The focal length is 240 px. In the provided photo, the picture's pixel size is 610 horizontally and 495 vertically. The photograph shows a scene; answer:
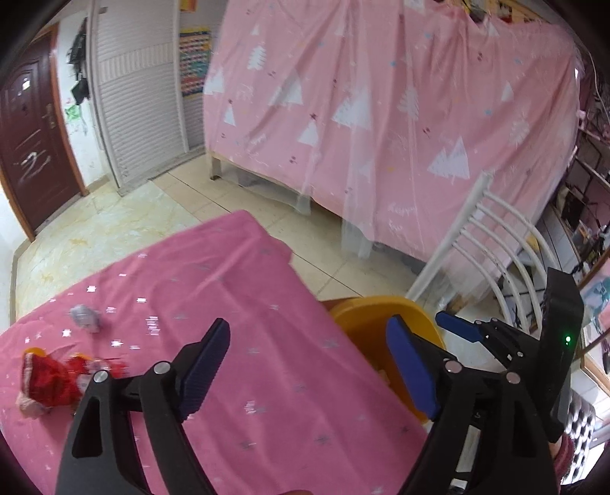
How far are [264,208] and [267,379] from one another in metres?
1.413

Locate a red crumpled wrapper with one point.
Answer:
(50,377)

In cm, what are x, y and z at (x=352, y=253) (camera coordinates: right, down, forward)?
(24.3, -3.6, 123.0)

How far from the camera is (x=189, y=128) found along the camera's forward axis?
5.730ft

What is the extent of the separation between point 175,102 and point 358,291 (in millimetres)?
2075

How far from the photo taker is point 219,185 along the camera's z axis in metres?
1.654

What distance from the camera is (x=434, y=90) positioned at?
67.9cm

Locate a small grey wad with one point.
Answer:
[86,318]

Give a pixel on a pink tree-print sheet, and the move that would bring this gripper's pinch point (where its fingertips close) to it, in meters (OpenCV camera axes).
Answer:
[381, 114], offset (0.323, -0.659, 0.700)

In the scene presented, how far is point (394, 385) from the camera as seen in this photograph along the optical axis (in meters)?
0.439

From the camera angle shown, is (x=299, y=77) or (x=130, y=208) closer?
(x=299, y=77)

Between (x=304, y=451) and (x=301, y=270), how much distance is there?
3.526 feet

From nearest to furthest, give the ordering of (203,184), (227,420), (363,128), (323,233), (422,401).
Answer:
(422,401) → (227,420) → (363,128) → (323,233) → (203,184)

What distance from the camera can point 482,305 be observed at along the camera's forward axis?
3.698 feet

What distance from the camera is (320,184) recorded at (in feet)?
3.754

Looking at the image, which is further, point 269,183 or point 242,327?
point 269,183

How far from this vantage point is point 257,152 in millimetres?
1264

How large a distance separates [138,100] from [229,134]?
0.943 meters

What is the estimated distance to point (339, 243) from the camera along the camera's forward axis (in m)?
1.349

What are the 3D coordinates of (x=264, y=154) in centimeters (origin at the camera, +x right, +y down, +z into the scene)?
(-24.3, -61.1, 124.7)
